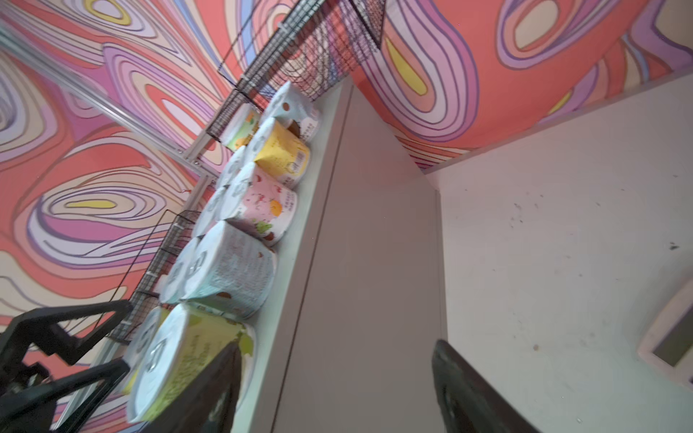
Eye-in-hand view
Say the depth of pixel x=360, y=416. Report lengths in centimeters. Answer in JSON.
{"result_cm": 24.5}
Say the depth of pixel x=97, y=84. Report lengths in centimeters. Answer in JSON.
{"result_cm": 72.8}
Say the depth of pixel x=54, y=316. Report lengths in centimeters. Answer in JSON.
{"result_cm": 24.3}
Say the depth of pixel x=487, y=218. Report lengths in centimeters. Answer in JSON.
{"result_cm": 48.1}
